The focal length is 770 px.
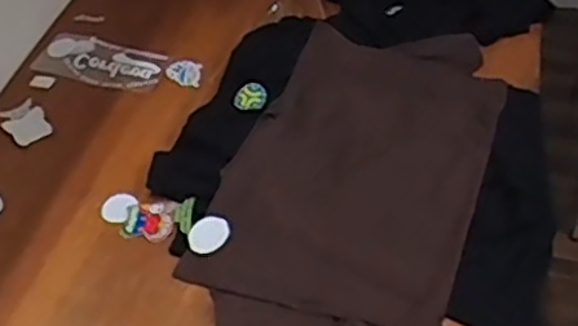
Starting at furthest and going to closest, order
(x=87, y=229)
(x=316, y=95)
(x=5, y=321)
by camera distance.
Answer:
(x=316, y=95) > (x=87, y=229) > (x=5, y=321)

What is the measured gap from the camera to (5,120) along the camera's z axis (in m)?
1.27

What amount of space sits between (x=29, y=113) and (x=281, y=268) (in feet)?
1.81

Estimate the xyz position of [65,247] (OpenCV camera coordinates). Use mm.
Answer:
(-315, 119, 1078)

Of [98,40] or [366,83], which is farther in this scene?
[98,40]

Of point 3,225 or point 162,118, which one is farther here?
point 162,118

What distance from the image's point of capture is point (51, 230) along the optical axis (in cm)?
109.9

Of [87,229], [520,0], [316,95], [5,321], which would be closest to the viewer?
[5,321]

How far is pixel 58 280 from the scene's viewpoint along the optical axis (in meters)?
1.04

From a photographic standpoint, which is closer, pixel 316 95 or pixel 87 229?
pixel 87 229

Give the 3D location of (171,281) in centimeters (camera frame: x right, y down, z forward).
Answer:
(-15.9, 15.9, 103.6)

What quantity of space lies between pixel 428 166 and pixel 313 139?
175mm

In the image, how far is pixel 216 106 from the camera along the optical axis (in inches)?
47.96

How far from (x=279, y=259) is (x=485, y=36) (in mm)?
637

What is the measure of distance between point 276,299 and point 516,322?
0.997 ft

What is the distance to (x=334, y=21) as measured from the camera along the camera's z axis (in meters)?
1.35

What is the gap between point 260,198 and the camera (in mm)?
1092

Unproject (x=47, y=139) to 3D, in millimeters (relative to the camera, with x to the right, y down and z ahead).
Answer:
(-394, -39, 1245)

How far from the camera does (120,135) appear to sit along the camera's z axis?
1.25 metres

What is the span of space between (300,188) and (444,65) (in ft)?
1.22

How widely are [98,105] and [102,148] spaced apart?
0.11 meters

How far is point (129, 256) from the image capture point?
106.4 centimetres

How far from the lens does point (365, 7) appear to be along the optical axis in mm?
1462
